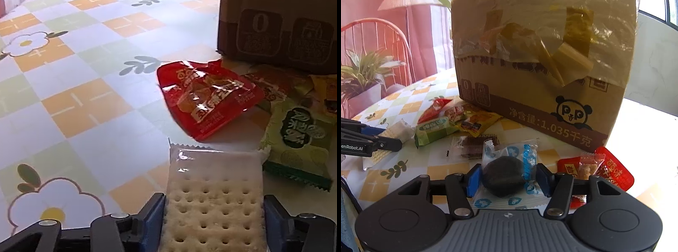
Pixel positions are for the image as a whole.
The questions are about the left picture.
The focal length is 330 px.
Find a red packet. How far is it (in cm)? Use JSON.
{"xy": [210, 100], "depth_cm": 22.9}
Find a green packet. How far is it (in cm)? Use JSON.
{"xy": [298, 139], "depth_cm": 19.6}
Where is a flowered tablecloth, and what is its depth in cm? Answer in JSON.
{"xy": [43, 91], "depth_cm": 24.7}
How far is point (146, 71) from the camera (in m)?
0.277
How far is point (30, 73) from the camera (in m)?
0.267
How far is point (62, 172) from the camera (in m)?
0.186
